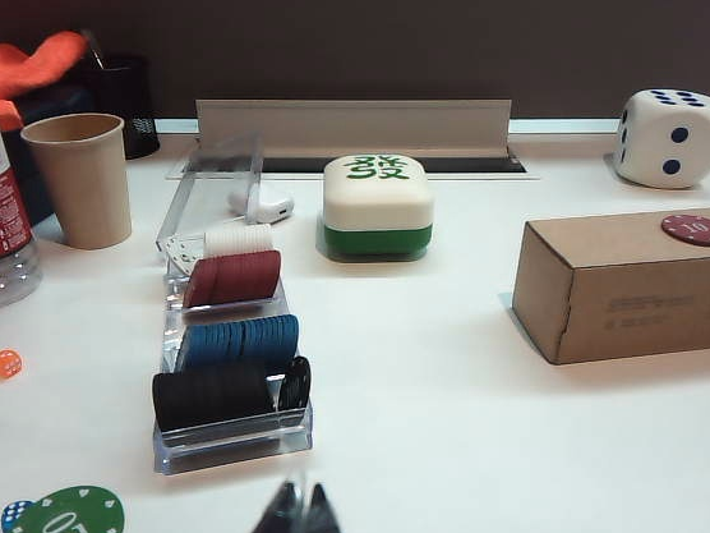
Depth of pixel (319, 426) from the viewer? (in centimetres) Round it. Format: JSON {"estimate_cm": 31}
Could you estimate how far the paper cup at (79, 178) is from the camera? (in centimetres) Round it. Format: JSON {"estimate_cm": 44}
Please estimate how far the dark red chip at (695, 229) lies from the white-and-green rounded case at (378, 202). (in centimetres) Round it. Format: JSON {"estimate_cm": 21}
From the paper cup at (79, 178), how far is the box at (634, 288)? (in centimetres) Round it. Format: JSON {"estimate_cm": 39}
